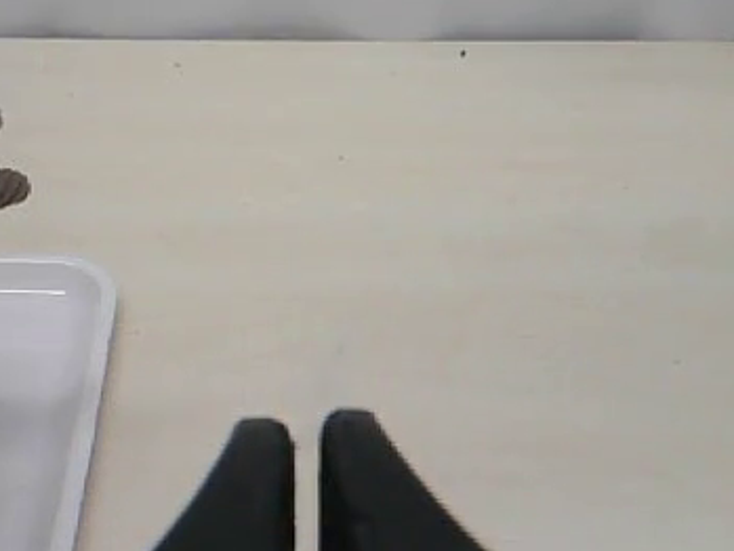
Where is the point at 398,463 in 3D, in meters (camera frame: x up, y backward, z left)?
(-0.018, -0.101, -0.003)

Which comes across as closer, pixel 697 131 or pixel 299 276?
pixel 299 276

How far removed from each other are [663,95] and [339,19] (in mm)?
209

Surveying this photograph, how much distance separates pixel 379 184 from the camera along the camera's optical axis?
539 mm

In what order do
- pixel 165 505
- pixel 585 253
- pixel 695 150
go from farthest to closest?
pixel 695 150 > pixel 585 253 > pixel 165 505

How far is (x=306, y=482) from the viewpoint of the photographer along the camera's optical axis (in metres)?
0.365

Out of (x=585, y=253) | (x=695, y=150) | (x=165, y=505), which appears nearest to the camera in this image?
(x=165, y=505)

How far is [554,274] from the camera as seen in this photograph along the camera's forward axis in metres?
0.484

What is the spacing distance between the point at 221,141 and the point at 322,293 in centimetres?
14.9

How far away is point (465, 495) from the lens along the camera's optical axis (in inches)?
14.48

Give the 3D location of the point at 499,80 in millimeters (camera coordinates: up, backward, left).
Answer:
(122, -657, -82)

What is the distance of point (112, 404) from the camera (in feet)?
1.270

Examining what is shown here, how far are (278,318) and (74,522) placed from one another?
13.5 centimetres

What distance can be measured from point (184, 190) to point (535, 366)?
200 millimetres

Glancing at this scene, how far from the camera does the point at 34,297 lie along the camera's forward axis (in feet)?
1.432

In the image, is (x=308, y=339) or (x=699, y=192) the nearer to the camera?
(x=308, y=339)

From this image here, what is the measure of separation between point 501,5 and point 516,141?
144 millimetres

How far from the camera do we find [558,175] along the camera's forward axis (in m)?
0.560

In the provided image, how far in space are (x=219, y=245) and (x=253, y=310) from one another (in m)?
0.052

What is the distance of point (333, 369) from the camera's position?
415mm

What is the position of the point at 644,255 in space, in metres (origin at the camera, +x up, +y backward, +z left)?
(0.010, -0.503, -0.129)

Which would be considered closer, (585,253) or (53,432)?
(53,432)

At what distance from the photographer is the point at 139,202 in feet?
1.658
